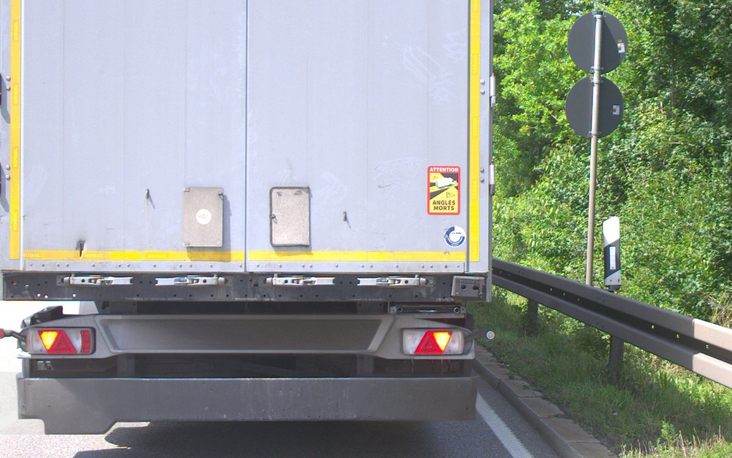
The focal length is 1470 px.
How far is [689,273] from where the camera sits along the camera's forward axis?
1536cm

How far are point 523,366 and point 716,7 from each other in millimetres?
4285

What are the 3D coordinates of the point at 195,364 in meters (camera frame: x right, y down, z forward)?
(-0.96, 0.76, 8.33)

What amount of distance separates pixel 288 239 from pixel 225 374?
124 cm

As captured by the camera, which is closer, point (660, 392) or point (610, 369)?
point (660, 392)

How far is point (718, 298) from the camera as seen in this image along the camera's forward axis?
1518 centimetres

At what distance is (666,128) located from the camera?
66.7 feet

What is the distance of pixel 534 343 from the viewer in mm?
14143

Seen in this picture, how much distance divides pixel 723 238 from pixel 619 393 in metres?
6.04

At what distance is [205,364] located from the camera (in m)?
8.33

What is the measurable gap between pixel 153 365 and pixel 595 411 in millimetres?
3120

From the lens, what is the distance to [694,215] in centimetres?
1779

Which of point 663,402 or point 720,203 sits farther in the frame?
point 720,203

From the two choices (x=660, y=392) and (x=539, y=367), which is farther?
(x=539, y=367)

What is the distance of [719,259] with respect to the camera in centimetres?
1618

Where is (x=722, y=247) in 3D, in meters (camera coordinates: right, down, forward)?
(3.78, 0.20, 15.66)

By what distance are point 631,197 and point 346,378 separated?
44.6 feet

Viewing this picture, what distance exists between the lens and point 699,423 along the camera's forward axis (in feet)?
31.3

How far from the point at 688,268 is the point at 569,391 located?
6957 mm

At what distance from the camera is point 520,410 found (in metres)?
10.6

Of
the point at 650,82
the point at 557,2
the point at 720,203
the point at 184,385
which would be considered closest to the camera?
the point at 184,385

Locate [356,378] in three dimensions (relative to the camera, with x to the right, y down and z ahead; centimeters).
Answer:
(-5, 88, 874)

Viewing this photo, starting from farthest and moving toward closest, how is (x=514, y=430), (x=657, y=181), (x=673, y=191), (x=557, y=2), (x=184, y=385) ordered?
(x=557, y=2)
(x=673, y=191)
(x=657, y=181)
(x=514, y=430)
(x=184, y=385)
